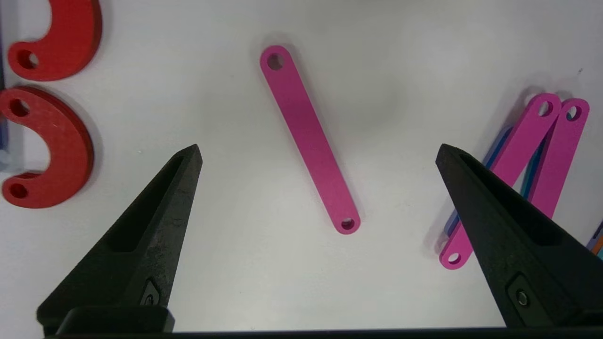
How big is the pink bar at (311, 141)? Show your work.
True span ~ 13.0 cm
Opposite edges: (269, 47), (352, 232)
Span in pixels = sqrt((352 - 269)**2 + (232 - 47)**2) = 203 px
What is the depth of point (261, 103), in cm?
18.1
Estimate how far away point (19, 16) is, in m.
0.156
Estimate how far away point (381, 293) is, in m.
0.234
